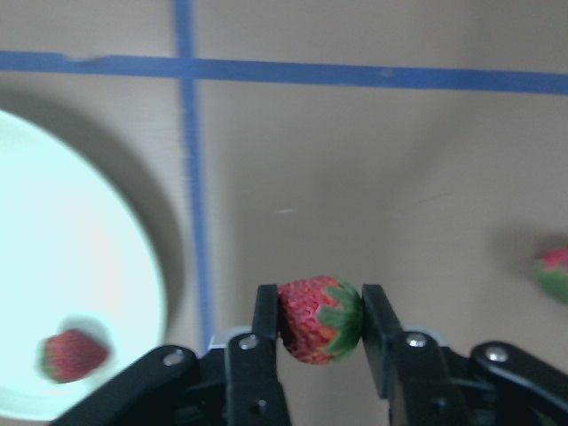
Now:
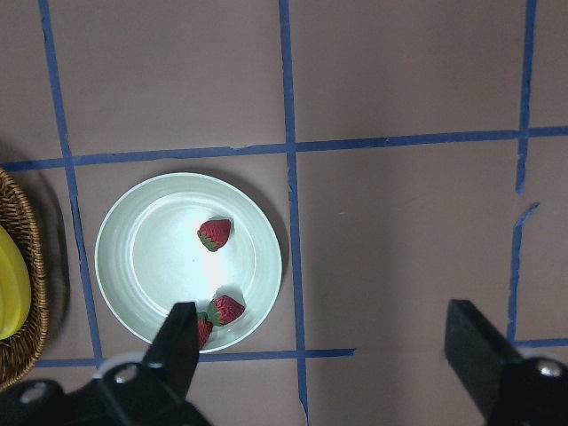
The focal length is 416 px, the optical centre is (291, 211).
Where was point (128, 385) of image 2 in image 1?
on the gripper
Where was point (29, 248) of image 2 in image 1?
out of view
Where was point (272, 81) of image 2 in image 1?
out of view
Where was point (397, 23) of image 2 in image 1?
out of view
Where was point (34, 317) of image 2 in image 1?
out of view
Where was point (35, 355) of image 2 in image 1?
out of view
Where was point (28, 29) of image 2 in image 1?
out of view
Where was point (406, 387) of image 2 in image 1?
out of view
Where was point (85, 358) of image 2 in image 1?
out of view
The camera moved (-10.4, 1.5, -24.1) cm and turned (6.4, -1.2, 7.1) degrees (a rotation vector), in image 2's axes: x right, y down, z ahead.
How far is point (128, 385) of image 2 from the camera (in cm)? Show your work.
In image 1: it moves with the camera, so can't triangulate
Depth by eye ≈ 9.5 cm
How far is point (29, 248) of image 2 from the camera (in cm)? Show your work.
In image 1: out of view, so can't triangulate
Depth by eye ≈ 44.4 cm
